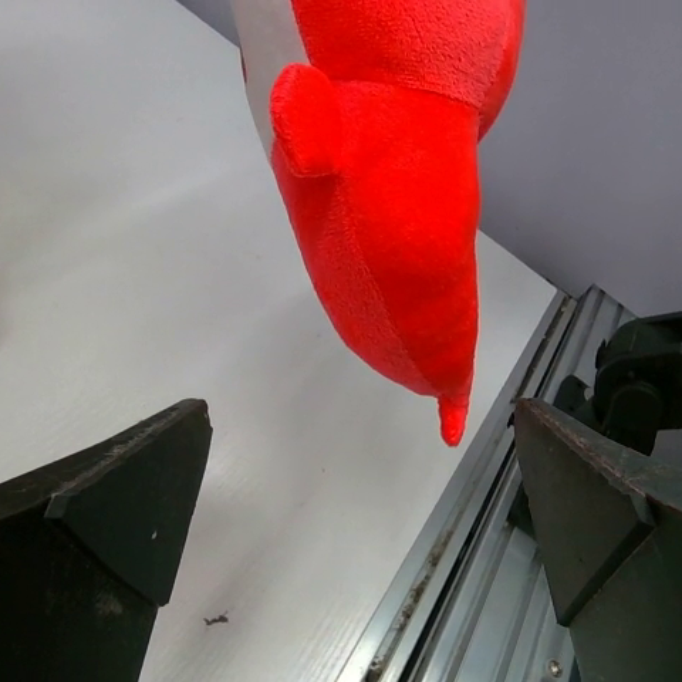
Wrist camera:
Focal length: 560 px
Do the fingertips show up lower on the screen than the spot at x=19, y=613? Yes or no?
No.
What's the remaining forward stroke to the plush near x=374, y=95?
8.4 centimeters.
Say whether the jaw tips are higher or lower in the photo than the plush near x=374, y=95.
Lower.
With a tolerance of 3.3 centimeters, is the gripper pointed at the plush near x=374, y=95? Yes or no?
No.
